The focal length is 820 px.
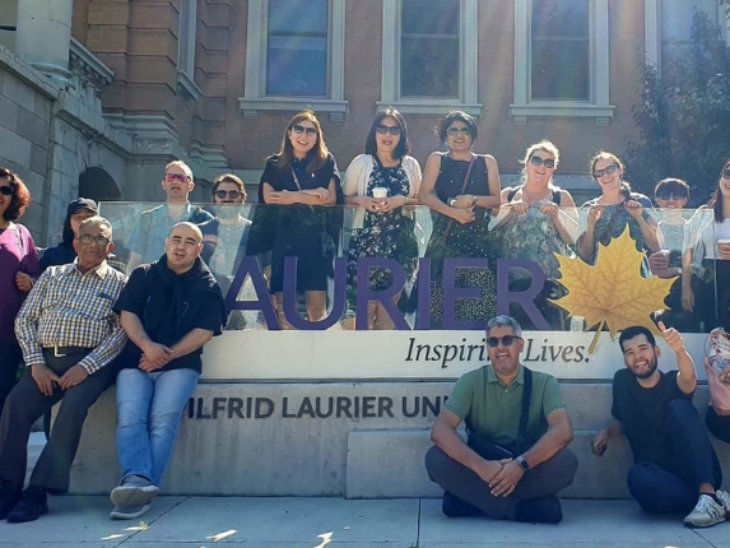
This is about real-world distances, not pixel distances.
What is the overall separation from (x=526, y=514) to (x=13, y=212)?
156 inches

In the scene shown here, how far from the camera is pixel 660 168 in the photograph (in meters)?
11.5

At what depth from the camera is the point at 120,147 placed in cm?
1260

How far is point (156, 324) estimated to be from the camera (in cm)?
547

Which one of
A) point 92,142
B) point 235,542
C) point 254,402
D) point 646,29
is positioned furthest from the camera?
point 646,29

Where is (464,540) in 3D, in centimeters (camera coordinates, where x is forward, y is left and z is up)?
(446, -54, -146)

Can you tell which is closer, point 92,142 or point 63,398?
point 63,398

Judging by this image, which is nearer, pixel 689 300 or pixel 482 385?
pixel 482 385

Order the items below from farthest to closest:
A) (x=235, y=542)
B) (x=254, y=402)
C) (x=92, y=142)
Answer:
(x=92, y=142)
(x=254, y=402)
(x=235, y=542)

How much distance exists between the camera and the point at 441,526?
4.80m

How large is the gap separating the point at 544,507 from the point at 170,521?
2.25m

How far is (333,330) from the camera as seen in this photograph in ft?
20.0

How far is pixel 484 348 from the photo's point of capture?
6.01 meters

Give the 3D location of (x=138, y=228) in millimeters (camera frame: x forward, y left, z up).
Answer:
(6274, 1684, 338)

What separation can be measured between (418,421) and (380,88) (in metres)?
9.82

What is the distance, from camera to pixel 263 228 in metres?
6.24

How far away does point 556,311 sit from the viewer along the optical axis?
19.9 feet

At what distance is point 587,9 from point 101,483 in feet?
40.7

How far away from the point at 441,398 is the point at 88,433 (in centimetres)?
245

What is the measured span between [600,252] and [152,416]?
3.34 metres

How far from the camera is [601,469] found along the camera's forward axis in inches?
219

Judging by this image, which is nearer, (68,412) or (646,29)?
(68,412)

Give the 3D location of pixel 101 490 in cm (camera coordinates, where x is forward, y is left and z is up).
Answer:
(578, 180, -148)
